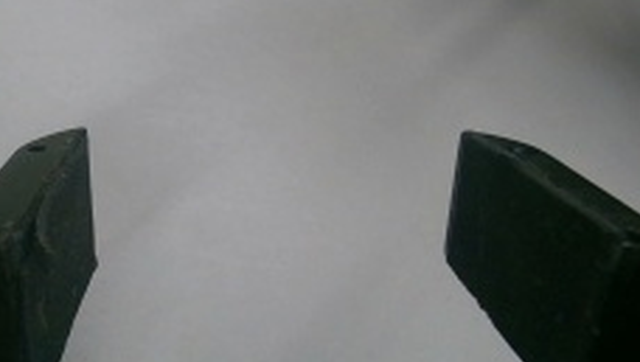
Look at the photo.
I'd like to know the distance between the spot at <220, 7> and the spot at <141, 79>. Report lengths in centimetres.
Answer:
4.5 cm
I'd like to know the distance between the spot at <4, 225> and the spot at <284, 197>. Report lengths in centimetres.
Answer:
12.3 cm
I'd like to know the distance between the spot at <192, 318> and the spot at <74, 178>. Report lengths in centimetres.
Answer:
7.3 cm
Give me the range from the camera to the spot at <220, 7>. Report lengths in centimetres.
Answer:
20.0 cm
